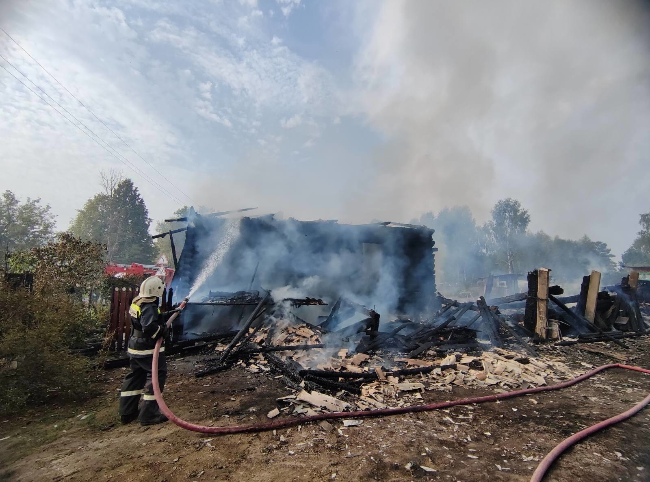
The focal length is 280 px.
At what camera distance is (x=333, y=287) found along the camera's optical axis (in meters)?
12.6

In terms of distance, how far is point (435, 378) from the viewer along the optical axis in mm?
5641

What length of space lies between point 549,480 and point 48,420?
5981 mm

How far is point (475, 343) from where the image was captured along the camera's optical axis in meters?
7.65

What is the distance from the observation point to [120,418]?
3885mm

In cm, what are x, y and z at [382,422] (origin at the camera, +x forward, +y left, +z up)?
(380, -78, -246)

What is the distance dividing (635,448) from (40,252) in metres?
13.8

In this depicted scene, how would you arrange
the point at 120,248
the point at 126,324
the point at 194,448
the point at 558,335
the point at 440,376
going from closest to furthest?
1. the point at 194,448
2. the point at 440,376
3. the point at 126,324
4. the point at 558,335
5. the point at 120,248

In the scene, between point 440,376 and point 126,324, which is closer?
point 440,376

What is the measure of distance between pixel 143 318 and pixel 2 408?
79.8 inches

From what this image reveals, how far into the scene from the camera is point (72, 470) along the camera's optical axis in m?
2.74

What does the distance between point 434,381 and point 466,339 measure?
9.40 ft

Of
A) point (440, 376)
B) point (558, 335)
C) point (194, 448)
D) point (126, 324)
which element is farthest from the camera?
point (558, 335)

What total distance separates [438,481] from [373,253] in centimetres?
1106

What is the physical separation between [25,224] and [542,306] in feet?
173

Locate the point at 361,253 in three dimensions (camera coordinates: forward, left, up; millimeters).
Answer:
(13227, -1711, -583)

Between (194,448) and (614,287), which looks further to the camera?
(614,287)

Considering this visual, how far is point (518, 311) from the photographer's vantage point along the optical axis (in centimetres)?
1383

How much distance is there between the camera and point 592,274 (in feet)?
31.3

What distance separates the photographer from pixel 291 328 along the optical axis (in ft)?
25.7

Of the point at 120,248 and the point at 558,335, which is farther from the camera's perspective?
the point at 120,248

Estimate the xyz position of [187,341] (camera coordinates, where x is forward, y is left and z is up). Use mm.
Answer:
(7285, 3575, -2596)

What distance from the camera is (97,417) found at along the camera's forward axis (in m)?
3.94
